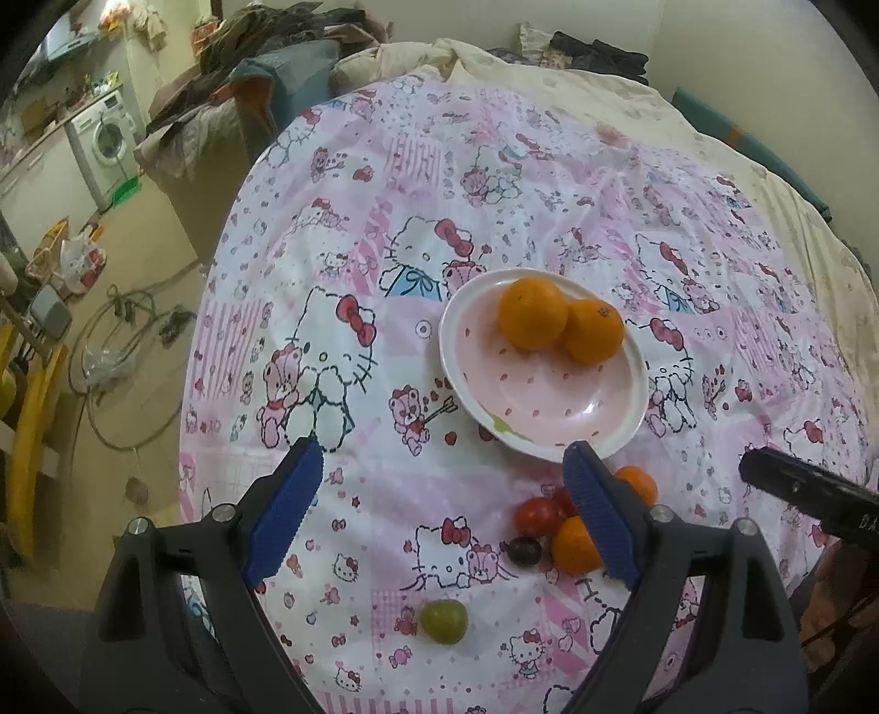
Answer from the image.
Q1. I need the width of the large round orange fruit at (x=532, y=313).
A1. 5.9 centimetres

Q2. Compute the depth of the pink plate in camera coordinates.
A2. 27.7 centimetres

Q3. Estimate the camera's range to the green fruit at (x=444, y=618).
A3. 15.6 centimetres

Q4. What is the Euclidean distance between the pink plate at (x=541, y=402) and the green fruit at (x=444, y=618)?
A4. 18.7 centimetres

